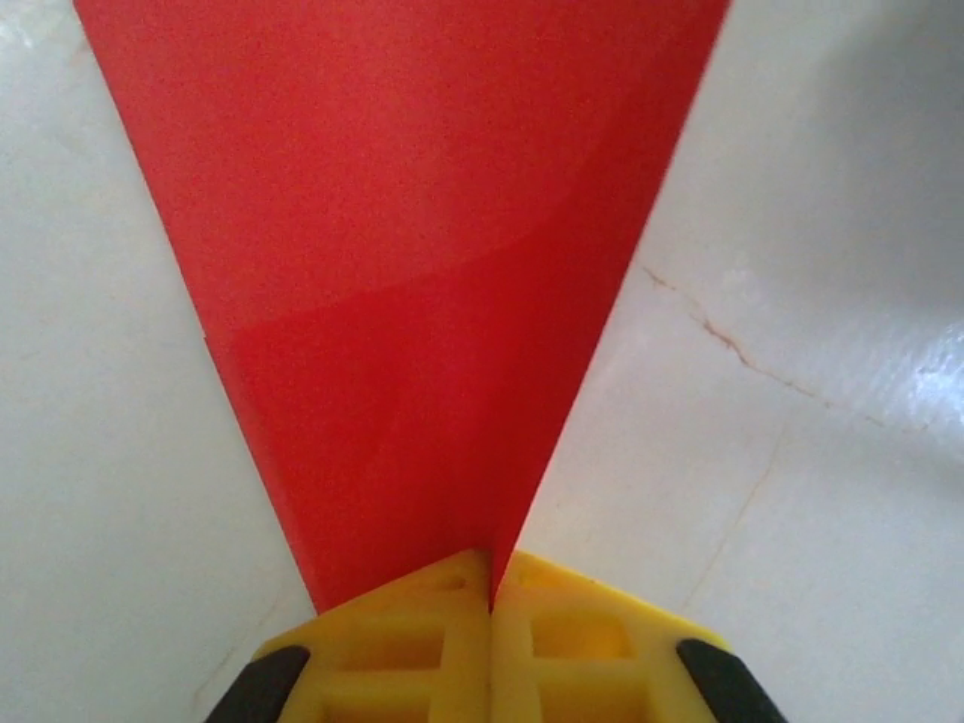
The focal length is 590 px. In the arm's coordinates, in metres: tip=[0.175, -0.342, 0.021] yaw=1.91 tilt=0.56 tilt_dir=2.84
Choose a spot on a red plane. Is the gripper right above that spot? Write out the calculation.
Red plane: at (408, 271)
Where the gripper would land: (480, 569)
Gap right in the image ≈ -0.012 m
Gap up in the image ≈ 0.049 m
Image right, in the arm's axes = (cos(yaw), sin(yaw)) = (cos(1.91), sin(1.91)) = (-0.333, 0.943)
Image up, in the arm's axes = (-sin(yaw), cos(yaw)) = (-0.943, -0.333)
Move = gap right * image right + gap up * image up = -0.012 * (-0.333, 0.943) + 0.049 * (-0.943, -0.333) = (-0.042, -0.028) m
Target = tip + move = (0.175, -0.342) + (-0.042, -0.028) = (0.133, -0.370) m
Length of the move = sqrt((-0.042)^2 + (-0.028)^2) = 0.050 m
Lined up (within 0.02 m)? 0.050 >= 0.02, so no
